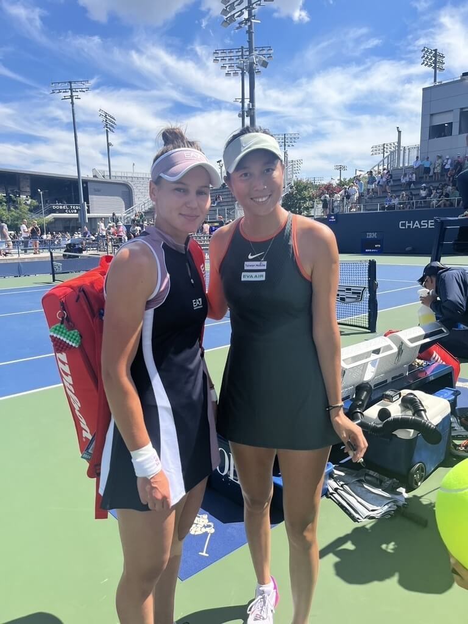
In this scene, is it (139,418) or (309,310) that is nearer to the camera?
(139,418)

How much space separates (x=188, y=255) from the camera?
6.24ft

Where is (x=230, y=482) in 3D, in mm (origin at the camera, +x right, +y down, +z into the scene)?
(-24, 1233, 3221)

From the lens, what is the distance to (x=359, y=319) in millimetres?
9172

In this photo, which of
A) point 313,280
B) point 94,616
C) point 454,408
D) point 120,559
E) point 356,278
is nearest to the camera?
point 313,280

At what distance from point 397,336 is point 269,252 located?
2.22 metres

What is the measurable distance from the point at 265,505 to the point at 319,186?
206 feet

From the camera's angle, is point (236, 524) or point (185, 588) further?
point (236, 524)

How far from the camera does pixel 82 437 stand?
1943 mm

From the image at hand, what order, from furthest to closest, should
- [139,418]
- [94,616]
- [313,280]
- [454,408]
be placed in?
[454,408], [94,616], [313,280], [139,418]

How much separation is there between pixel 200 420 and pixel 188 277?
0.60 meters

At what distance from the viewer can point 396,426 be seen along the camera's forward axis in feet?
9.75

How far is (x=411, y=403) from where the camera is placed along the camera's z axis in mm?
3146

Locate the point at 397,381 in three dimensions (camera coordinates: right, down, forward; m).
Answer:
(1.36, 0.58, 3.71)

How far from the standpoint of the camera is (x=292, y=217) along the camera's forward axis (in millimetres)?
2031

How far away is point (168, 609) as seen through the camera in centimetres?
200

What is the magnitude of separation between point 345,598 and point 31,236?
35622 millimetres

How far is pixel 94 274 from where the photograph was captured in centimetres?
191

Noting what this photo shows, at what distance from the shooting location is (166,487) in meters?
1.65

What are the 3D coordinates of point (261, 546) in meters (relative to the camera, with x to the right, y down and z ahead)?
(0.14, 1.17, 2.23)

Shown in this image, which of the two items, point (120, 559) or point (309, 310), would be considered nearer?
point (309, 310)

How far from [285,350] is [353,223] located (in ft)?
82.5

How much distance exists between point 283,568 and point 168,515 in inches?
48.0
